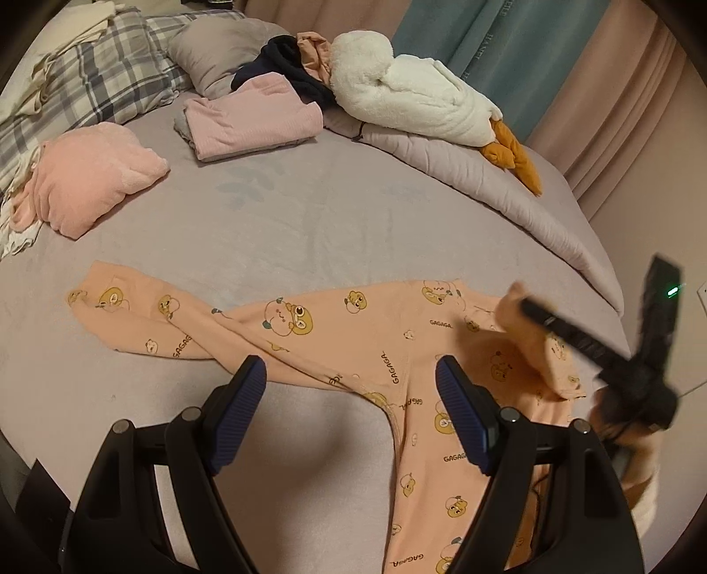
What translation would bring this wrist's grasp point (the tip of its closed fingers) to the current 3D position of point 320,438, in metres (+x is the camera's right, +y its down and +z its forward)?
(-0.027, 0.088, 0.070)

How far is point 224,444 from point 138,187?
1.218 feet

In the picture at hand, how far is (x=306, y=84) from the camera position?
45.1cm

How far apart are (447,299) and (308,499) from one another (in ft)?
0.929

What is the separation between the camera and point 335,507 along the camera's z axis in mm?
167

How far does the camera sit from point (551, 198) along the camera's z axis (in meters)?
0.784

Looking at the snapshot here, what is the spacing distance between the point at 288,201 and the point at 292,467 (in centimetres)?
32.1

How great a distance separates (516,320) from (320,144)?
0.472 meters

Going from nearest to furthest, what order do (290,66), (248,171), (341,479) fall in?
(341,479)
(248,171)
(290,66)

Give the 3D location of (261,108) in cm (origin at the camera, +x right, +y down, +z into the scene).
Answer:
(-16.3, -32.5, 38.6)

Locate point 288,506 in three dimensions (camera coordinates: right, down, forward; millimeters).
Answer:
(-50, 168, 158)

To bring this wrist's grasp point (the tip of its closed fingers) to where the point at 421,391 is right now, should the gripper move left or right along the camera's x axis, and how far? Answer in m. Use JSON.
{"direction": "right", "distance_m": 0.067}

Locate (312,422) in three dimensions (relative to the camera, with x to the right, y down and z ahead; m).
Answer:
(-0.034, 0.111, 0.207)

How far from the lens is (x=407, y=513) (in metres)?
0.172

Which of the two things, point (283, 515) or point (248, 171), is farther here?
point (248, 171)

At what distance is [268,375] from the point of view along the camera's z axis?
212 mm

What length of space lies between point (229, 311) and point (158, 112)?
0.579 meters

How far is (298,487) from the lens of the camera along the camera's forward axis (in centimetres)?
17.0

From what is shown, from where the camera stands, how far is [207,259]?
26.1 cm

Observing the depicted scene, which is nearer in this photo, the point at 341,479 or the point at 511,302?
the point at 341,479

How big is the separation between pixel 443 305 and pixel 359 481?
230 millimetres

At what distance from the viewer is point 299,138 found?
1.433 ft

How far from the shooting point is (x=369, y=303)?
292 millimetres

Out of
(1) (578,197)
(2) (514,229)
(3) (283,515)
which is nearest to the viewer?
(3) (283,515)

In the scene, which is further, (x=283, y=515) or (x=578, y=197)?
(x=578, y=197)

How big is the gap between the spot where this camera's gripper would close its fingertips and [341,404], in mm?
116

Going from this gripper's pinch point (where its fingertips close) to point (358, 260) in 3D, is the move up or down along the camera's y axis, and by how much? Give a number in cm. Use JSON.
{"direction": "up", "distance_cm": 7.1}
